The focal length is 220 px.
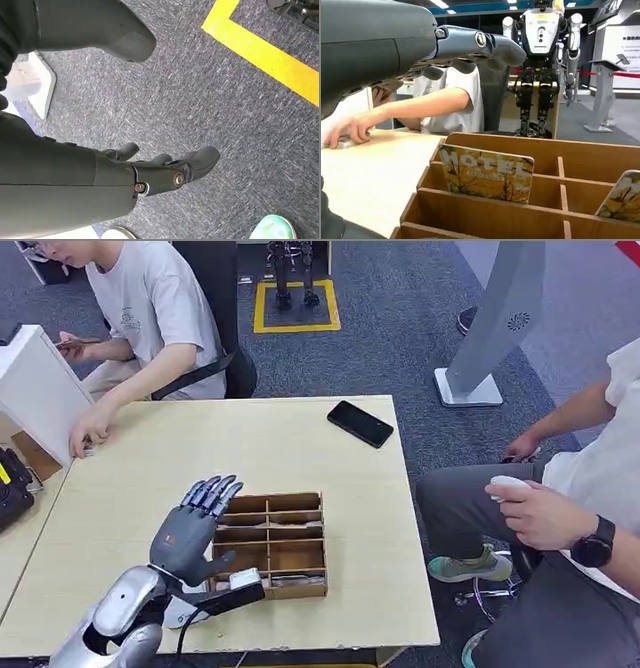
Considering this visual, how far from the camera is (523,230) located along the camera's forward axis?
0.132m

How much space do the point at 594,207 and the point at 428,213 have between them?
4.21 inches

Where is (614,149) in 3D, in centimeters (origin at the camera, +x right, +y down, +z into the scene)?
(9.3, 2.1, 15.8)

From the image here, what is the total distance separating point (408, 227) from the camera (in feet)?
0.398

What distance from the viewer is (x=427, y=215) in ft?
0.479

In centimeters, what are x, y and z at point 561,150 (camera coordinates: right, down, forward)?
(5.9, 2.3, 16.5)

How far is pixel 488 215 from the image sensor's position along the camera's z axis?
5.30 inches

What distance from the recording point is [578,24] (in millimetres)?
2240

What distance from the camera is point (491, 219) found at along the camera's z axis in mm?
135

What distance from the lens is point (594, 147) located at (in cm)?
16.1

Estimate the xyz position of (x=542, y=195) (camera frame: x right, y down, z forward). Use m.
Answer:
(0.041, 0.050, 0.147)

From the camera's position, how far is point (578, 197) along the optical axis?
0.143 meters

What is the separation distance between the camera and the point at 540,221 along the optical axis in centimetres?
12.8

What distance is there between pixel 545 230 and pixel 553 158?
5.5 cm
